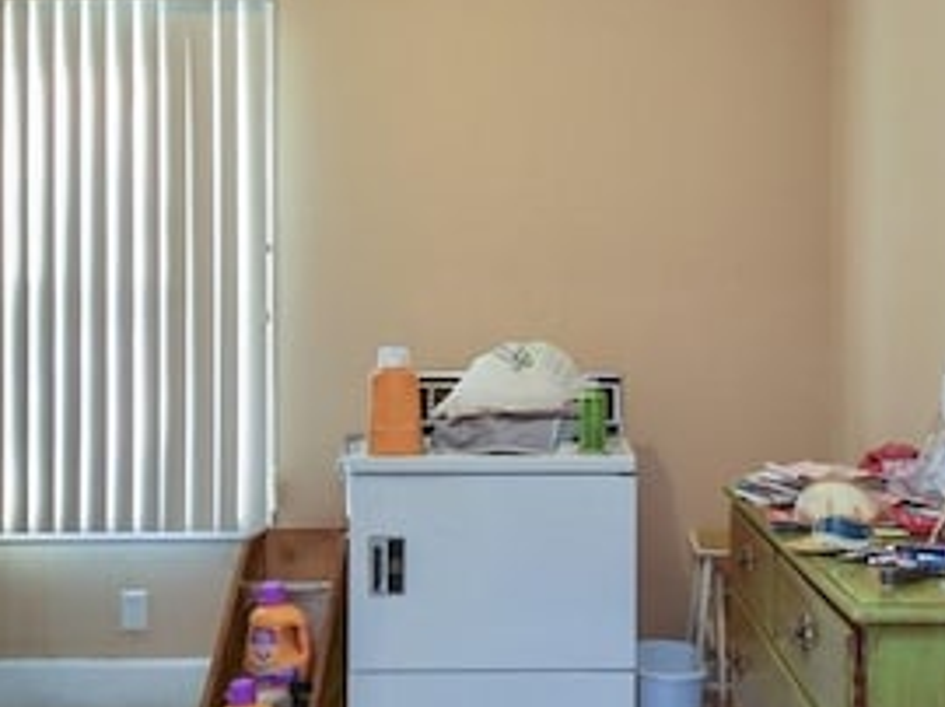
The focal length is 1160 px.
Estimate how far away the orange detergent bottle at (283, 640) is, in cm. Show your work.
Endpoints: (278, 580), (278, 681)
True size ≈ 28.0 cm
Size in the image = 681 - 580 = 101 px
Depth = focal length * true size / size in the image = 1160 * 28.0 / 101 = 321.6 cm
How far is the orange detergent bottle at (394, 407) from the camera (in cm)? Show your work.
Endpoints: (397, 347), (394, 456)
True size ≈ 26.9 cm
Size in the image = sqrt((397 - 394)^2 + (456 - 347)^2) = 109 px
Depth = focal length * true size / size in the image = 1160 * 26.9 / 109 = 286.3 cm
